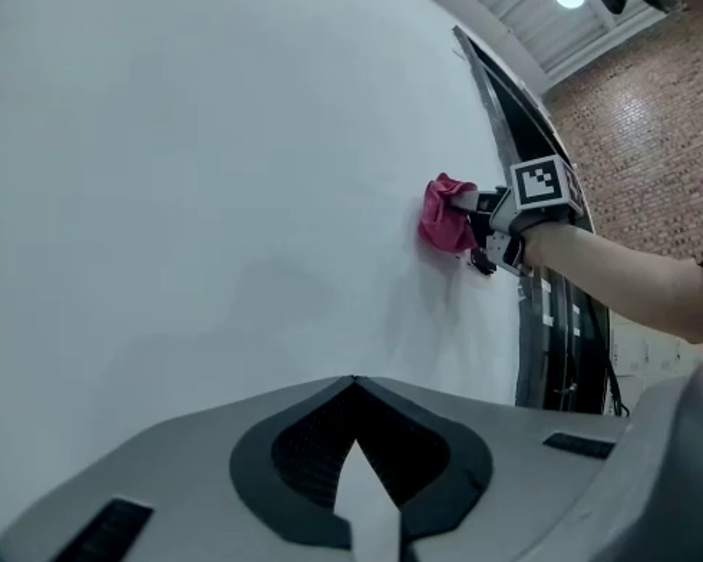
depth reading for the point at (479, 317) ... 36.2 centimetres
the point at (182, 308) compared to the point at (472, 277), nearer ... the point at (182, 308)
depth difference (the point at (537, 115) farther than the point at (466, 91)) ... 56.6 centimetres
camera-to-point at (215, 367) distance ... 19.0 centimetres
the point at (211, 191) observed depth ... 20.6 centimetres
Distance (the point at (472, 277), the point at (215, 367)) ... 40.9 centimetres
